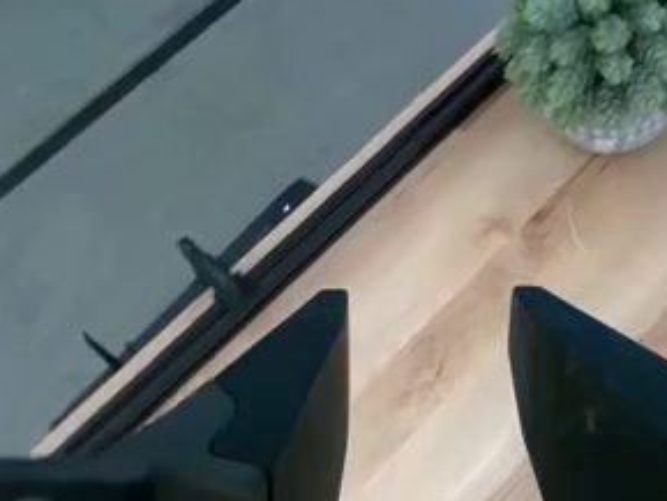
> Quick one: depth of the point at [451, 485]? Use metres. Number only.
0.43
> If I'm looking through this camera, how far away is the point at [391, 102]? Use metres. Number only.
1.69
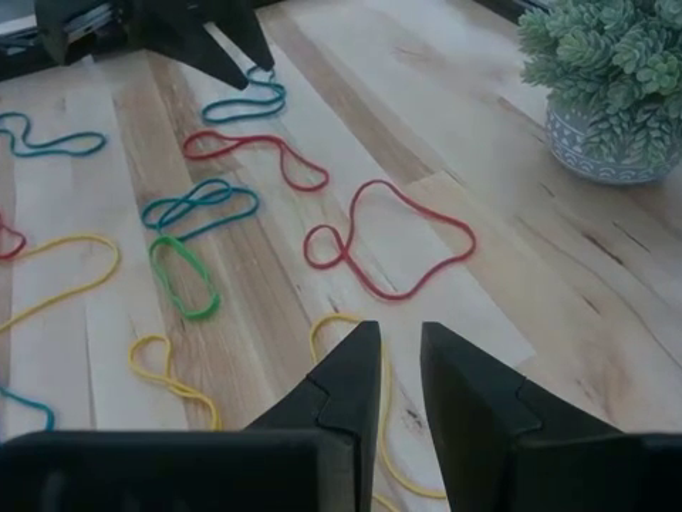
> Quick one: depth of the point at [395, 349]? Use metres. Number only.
0.25
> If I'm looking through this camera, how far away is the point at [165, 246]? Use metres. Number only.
0.32
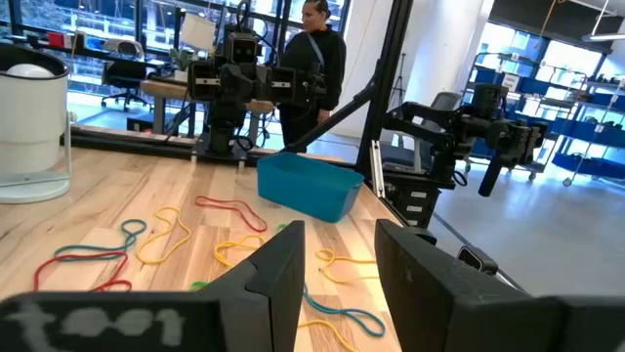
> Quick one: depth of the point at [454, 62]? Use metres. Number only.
3.73
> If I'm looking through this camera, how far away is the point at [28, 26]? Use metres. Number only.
3.69
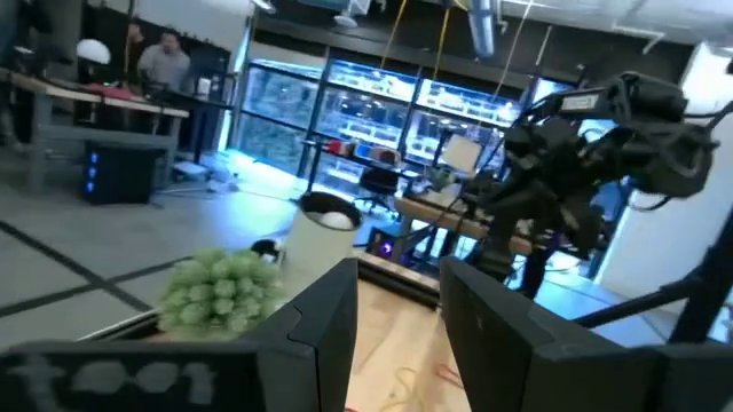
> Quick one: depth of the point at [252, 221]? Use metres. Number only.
3.66
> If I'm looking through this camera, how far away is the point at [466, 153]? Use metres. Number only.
3.06
